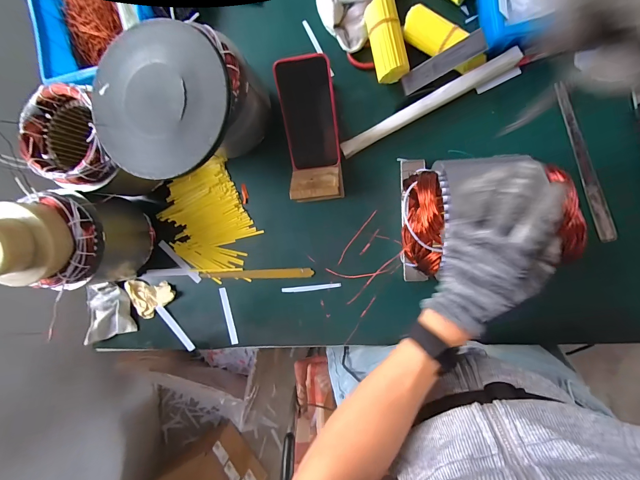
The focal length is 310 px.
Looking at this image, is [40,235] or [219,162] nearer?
[40,235]

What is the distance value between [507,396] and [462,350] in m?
0.078

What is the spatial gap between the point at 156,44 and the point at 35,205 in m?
0.281

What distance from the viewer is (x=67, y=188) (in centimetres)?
48.4

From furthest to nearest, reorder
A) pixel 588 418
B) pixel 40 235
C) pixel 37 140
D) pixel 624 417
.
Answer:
pixel 624 417 → pixel 37 140 → pixel 40 235 → pixel 588 418

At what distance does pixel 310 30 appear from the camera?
0.537m

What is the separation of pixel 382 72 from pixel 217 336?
546 millimetres

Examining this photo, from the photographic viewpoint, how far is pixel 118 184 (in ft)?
1.887

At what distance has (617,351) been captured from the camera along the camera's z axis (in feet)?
3.640

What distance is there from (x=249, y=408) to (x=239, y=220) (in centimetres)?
61.9

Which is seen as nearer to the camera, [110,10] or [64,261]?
[64,261]

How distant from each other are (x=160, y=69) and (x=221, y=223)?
0.852 feet

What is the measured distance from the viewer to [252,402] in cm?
90.6

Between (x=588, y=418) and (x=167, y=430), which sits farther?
(x=167, y=430)

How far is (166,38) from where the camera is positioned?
38.7 cm

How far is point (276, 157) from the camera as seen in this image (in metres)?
0.566

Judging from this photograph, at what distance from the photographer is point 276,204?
56.3cm

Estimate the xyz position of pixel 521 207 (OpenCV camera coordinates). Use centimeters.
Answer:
(17.4, -2.8, 26.7)

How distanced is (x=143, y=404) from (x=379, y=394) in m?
1.338

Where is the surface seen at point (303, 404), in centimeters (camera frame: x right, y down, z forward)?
(-4.3, 42.3, 79.2)

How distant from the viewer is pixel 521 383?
1.075 ft

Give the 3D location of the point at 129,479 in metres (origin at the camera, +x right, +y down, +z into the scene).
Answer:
(-0.724, 0.910, 1.172)

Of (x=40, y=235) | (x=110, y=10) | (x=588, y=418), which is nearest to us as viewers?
(x=588, y=418)
